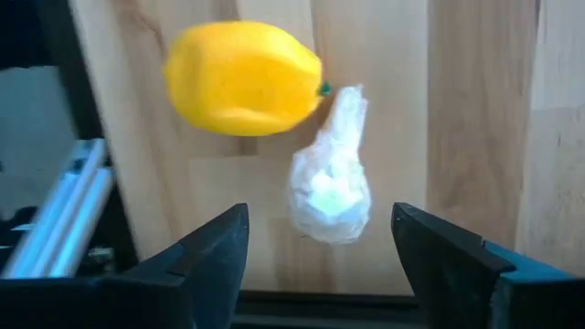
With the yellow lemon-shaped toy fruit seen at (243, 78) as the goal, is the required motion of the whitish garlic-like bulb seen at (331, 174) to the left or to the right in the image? Left
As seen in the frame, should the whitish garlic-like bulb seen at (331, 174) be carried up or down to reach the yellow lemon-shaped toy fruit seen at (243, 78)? Up
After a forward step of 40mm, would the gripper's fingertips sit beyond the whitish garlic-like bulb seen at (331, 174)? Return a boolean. True
